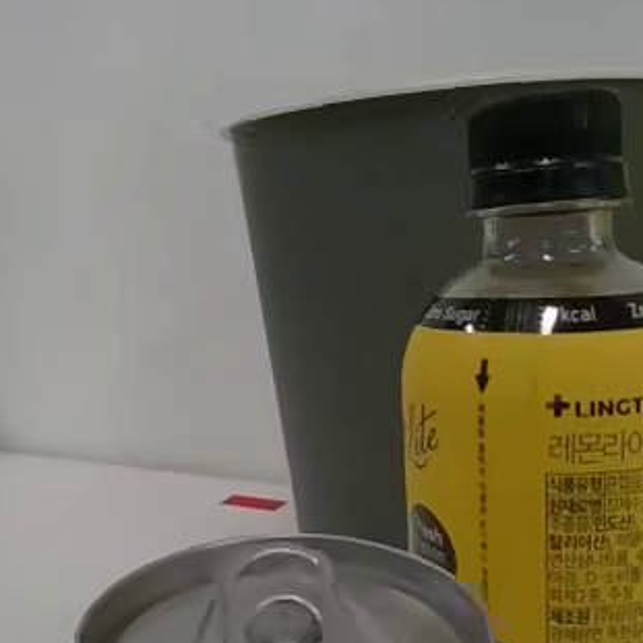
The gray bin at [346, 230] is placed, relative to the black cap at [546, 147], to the left in this shot.
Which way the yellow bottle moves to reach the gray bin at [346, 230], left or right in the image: left.
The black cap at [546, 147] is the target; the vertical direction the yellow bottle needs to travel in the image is up.
